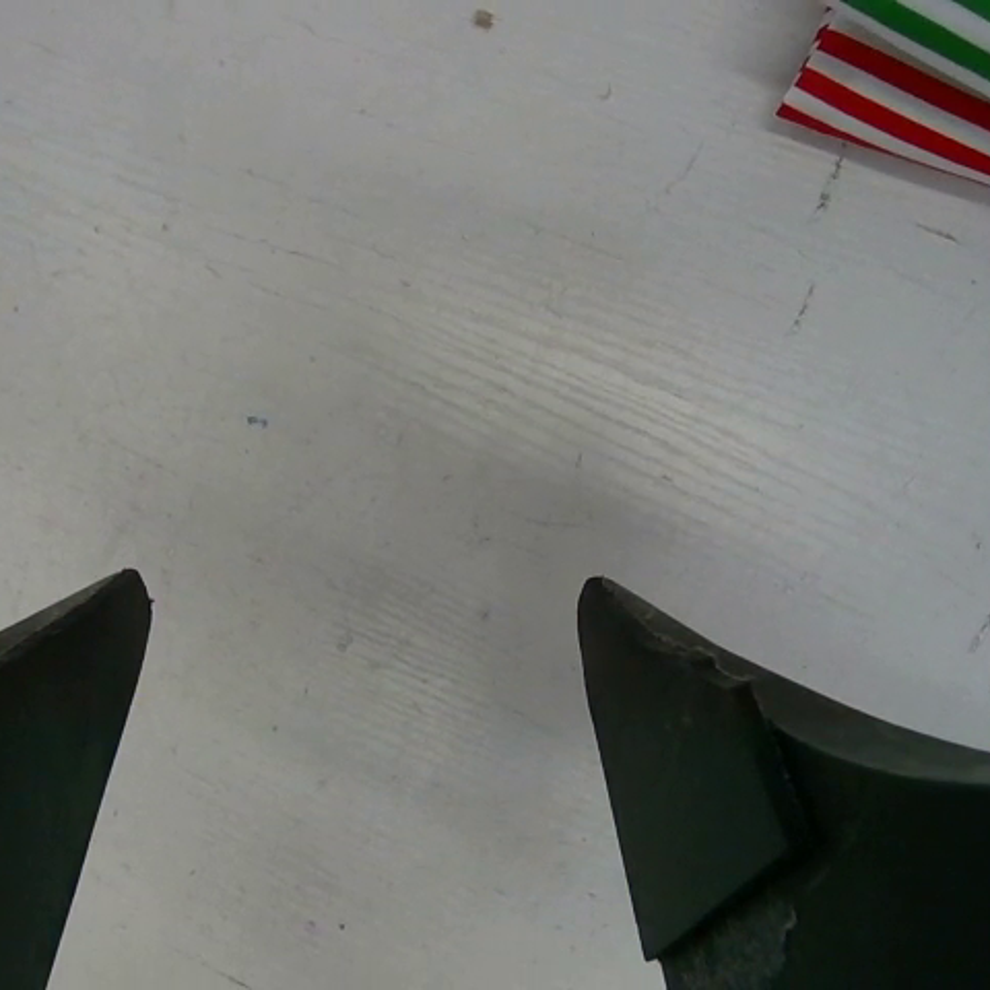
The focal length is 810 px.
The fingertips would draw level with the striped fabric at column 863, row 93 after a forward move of 13.1 cm.
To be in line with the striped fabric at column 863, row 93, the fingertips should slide 12.6 cm to the right.
